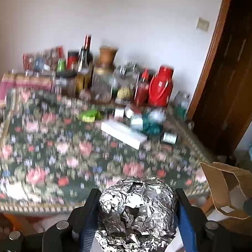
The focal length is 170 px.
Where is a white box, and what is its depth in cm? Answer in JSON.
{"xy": [123, 133], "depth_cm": 54.1}
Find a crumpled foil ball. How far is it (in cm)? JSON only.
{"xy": [136, 220], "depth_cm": 9.2}
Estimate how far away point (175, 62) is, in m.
0.984
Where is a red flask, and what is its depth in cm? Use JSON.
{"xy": [161, 86], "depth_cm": 70.5}
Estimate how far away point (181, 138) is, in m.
0.613
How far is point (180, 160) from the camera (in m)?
0.519
